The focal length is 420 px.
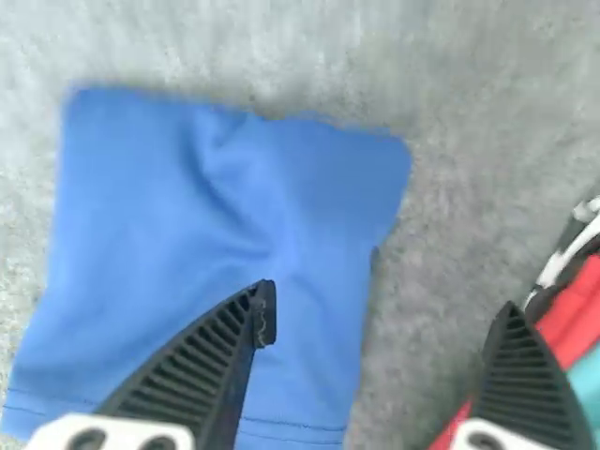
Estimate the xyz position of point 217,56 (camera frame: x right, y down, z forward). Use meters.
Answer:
(-0.040, -0.074, 0.185)

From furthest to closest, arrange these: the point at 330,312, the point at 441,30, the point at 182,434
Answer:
1. the point at 330,312
2. the point at 441,30
3. the point at 182,434

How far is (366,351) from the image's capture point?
0.21 m

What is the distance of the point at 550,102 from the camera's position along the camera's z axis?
18.9cm

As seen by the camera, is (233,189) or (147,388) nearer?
(147,388)

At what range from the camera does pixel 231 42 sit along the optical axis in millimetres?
184

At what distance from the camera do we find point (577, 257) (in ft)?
0.62

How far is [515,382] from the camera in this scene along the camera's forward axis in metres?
0.09

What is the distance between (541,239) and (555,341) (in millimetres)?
52

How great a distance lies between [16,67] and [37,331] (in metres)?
0.12

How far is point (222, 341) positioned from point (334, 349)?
0.393 feet

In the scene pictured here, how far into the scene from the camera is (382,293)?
0.680 ft

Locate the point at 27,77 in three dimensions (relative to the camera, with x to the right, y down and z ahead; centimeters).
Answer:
(-12.4, -6.6, 18.7)

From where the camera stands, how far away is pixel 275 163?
0.19 m

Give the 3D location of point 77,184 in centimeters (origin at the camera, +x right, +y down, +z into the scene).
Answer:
(-10.7, -1.9, 19.6)

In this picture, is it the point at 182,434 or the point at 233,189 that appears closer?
the point at 182,434

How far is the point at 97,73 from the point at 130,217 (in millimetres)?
65

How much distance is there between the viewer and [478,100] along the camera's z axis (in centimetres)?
18.9

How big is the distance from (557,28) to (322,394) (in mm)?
202

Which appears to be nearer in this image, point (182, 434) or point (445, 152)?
point (182, 434)

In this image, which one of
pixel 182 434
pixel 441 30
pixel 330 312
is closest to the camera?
pixel 182 434

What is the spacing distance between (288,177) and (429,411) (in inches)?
5.55

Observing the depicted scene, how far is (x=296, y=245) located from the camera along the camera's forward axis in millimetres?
202
